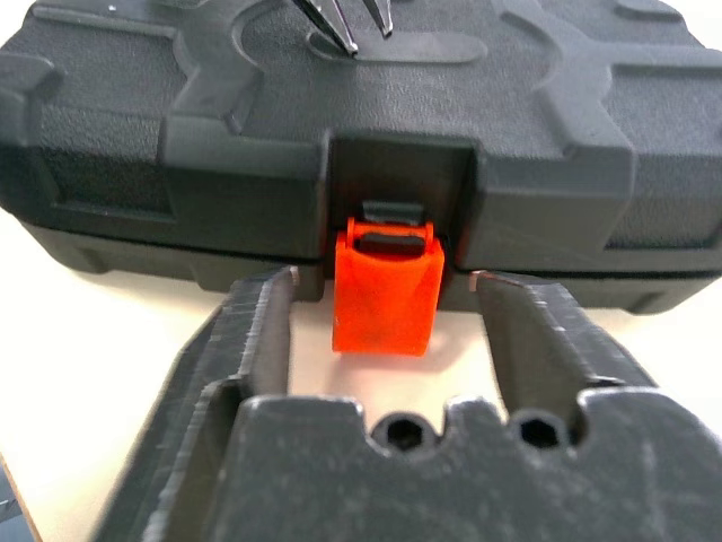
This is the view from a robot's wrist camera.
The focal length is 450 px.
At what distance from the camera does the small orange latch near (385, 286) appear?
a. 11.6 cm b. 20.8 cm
a
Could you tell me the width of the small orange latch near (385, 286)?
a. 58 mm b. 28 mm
b
